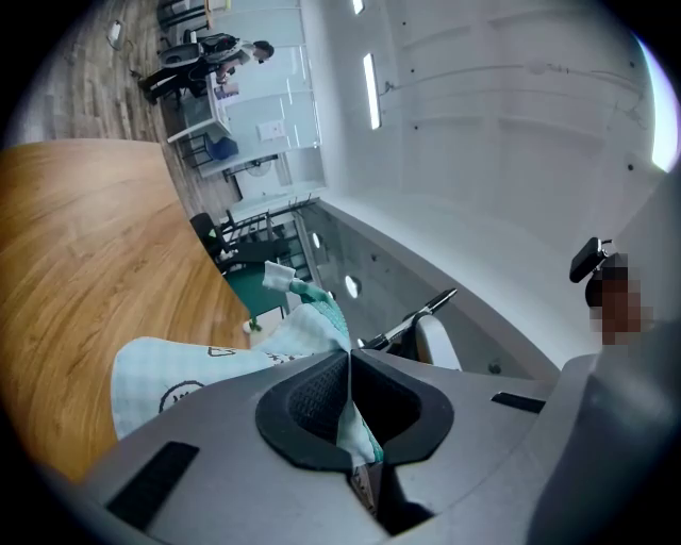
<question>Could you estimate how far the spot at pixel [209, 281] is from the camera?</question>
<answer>0.61 m</answer>
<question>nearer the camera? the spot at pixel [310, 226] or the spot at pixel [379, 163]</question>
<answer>the spot at pixel [379, 163]</answer>
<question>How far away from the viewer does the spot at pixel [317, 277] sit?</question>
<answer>7.21 m</answer>
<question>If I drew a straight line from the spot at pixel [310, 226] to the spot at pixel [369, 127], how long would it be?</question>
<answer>4.49 m</answer>
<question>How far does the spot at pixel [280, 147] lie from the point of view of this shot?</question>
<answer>2.59 m</answer>
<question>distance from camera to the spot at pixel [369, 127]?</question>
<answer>2.96 m</answer>
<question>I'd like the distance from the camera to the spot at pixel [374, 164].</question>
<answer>3.46 m</answer>
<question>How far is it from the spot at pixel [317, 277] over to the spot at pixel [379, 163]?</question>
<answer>5.20 m</answer>
